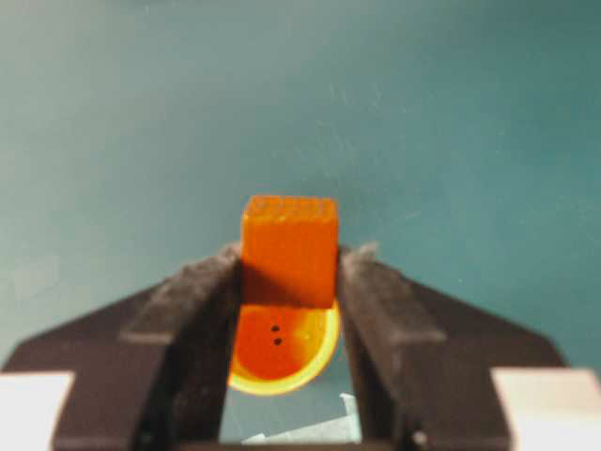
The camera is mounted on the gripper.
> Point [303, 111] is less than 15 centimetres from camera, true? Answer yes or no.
no
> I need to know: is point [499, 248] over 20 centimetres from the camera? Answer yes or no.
yes
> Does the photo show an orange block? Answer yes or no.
yes
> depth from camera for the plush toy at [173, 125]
I don't see the plush toy anywhere in the frame.
